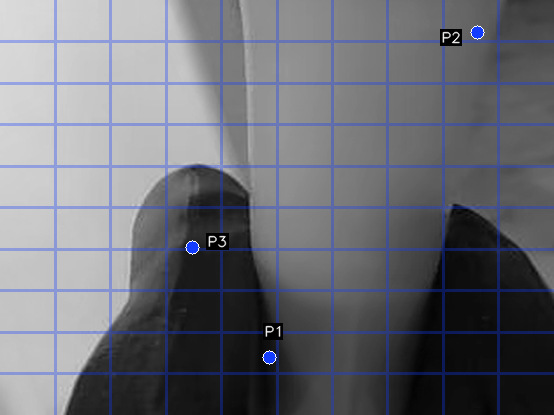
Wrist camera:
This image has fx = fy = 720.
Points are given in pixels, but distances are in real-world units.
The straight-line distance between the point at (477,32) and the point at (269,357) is 43 mm.
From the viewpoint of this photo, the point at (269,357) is 82 mm away.
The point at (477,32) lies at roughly 62 mm from the camera.
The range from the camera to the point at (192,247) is 74 mm.
